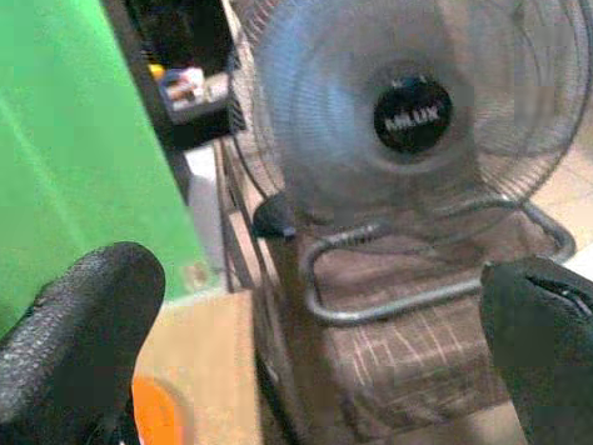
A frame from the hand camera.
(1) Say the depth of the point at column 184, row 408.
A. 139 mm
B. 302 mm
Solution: B.
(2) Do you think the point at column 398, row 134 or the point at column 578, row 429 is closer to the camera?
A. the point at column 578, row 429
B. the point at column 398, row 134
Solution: A.
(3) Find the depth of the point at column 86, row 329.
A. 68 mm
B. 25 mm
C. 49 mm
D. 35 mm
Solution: A.
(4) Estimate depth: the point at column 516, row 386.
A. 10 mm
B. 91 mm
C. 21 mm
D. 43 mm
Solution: B.
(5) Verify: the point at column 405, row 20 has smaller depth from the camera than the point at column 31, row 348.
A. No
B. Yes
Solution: A.
